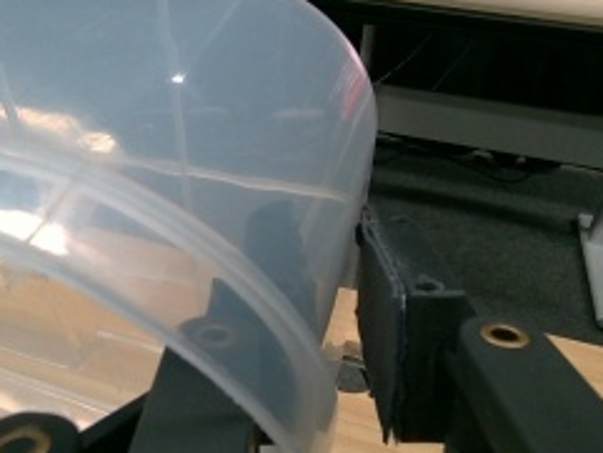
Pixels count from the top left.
Which sits closer to the camera, the spot at pixel column 441, row 31 or the spot at pixel column 484, row 401, in this frame? Reply in plain English.
Answer:
The spot at pixel column 484, row 401, by the look of it.
the depth at the spot at pixel column 404, row 206? Roughly is fine. Reply in plain English.
Answer:
Its depth is about 1.8 m.
Estimate how far from the lens the spot at pixel column 509, row 128 is. Roughly is fine. Reply in plain English.
Answer:
Depth: 1.6 m.
depth from camera for the spot at pixel column 559, row 276
Roughly is fine. Reply in plain English.
Answer:
It's 1.5 m away.
I want the depth gap: how far behind the spot at pixel column 524, row 23 is the spot at pixel column 541, row 311? Roughly is fine. Reply in plain English.
Answer:
Roughly 0.5 m farther from the camera.
Give the 3D distance separating the spot at pixel column 404, row 206 and the spot at pixel column 559, row 276. Roughly is fine. Reply in plain English.
Answer:
0.5 m or so.
